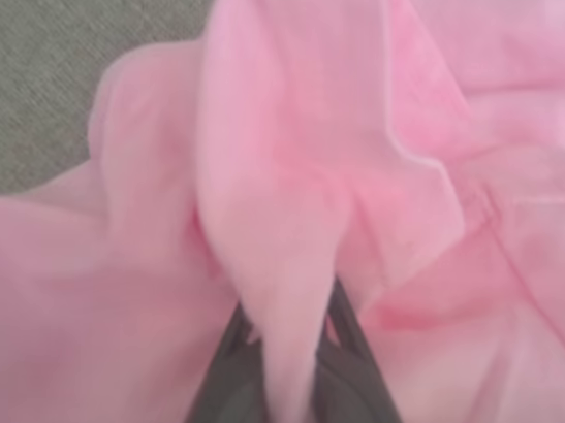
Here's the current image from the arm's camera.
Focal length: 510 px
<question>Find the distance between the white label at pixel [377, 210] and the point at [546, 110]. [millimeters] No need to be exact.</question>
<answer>No white label in view, so I can't say.</answer>
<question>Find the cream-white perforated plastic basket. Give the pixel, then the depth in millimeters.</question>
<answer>I don't see any cream-white perforated plastic basket in this image.</answer>
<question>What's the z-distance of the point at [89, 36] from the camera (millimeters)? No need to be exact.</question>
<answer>Estimated at 142 millimeters.</answer>
